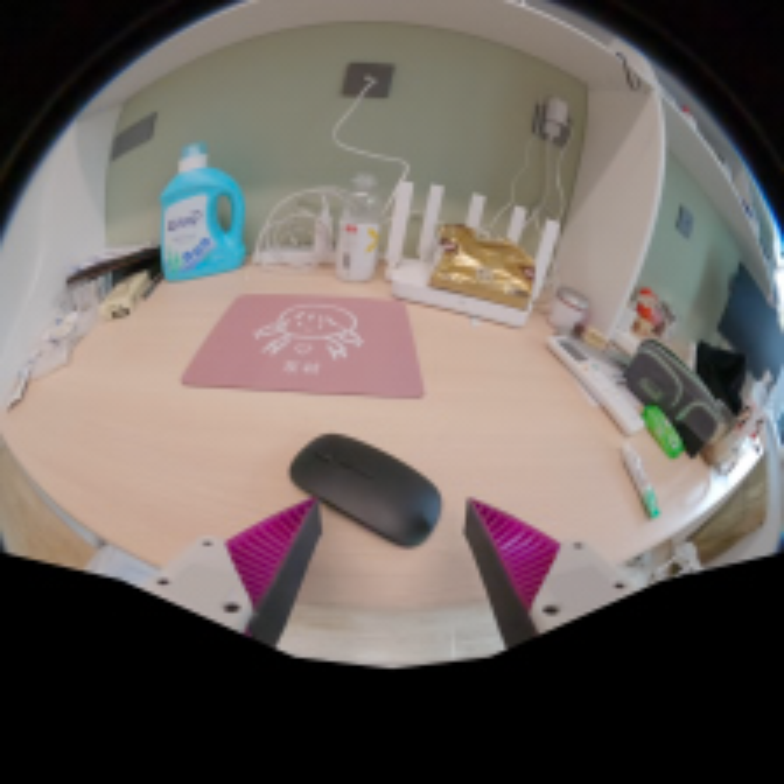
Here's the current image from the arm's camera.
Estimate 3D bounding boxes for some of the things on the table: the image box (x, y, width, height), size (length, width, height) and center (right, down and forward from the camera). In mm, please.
- black computer mouse: [290, 434, 151, 112]; [107, 50, 23]; [-18, 68, 208] mm

